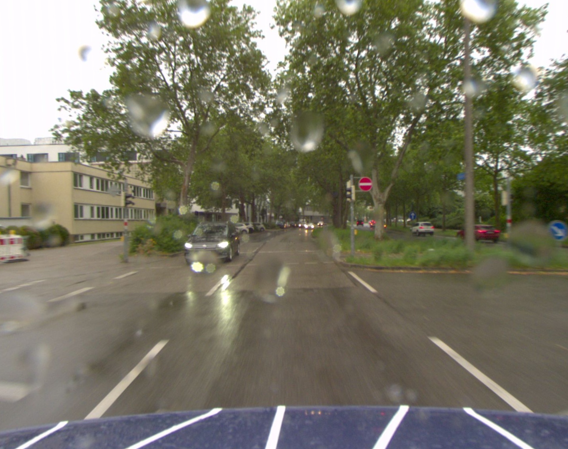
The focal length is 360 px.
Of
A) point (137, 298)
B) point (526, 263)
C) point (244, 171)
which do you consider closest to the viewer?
point (137, 298)

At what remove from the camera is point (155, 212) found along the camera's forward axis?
5064cm

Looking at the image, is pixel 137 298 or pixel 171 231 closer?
pixel 137 298

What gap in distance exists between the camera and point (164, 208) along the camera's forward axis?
5315cm

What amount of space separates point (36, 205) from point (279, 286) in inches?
1247

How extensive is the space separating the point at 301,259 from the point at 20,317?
10.0 metres

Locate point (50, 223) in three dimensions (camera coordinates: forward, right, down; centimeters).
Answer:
(2624, -1692, -3)

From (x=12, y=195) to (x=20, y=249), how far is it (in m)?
18.5

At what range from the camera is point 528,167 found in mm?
32790

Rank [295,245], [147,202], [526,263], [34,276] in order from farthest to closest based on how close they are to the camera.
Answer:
[147,202], [295,245], [34,276], [526,263]

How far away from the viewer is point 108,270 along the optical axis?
13557 millimetres

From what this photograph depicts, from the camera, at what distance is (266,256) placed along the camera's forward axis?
17096 mm

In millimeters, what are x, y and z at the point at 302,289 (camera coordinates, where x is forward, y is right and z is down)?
(8612, 438, 1534)

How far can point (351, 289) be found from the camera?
8.40m

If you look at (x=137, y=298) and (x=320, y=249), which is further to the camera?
(x=320, y=249)

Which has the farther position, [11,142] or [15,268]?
[11,142]

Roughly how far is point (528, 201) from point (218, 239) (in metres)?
34.2

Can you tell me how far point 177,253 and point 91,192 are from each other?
2101 cm

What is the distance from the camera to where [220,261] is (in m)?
15.5

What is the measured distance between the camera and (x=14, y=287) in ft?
35.0

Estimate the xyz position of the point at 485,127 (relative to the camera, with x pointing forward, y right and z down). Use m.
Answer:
(22.78, 12.55, -6.04)

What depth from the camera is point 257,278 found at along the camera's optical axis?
416 inches

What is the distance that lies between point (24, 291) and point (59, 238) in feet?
51.9
